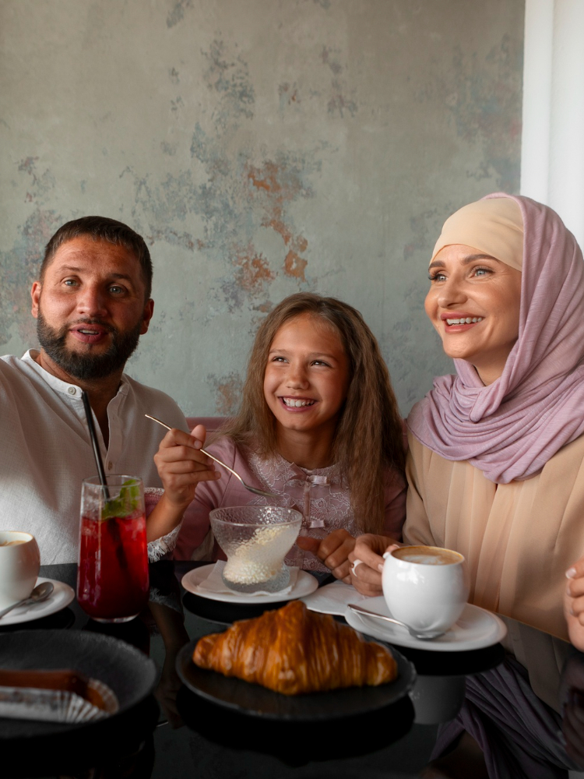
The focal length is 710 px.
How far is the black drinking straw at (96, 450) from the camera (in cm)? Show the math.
Endpoints: (83, 390), (106, 497)
Actual span ≈ 18.1 cm
Span in the image = √((106 - 83)² + (497 - 390)²) = 109 px
Depth = focal length · actual span / span in the image = 710 · 18.1 / 109 = 117.9 cm
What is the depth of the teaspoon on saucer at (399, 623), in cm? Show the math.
Endpoints: (347, 606), (440, 635)
Actual span ≈ 13.2 cm
Span in the image = √((440 - 347)² + (635 - 606)²) = 97 px
Depth = focal length · actual span / span in the image = 710 · 13.2 / 97 = 96.6 cm
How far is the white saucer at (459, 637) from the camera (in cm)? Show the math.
Endpoints: (345, 617), (507, 631)
Actual span ≈ 22.3 cm
Span in the image = √((507 - 345)² + (631 - 617)²) = 163 px
Depth = focal length · actual span / span in the image = 710 · 22.3 / 163 = 97.1 cm
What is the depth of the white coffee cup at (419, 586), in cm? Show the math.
Endpoints: (424, 545), (424, 638)
Actual span ≈ 12.2 cm
Span in the image = 638 - 545 = 93 px
Depth = focal length · actual span / span in the image = 710 · 12.2 / 93 = 93.1 cm
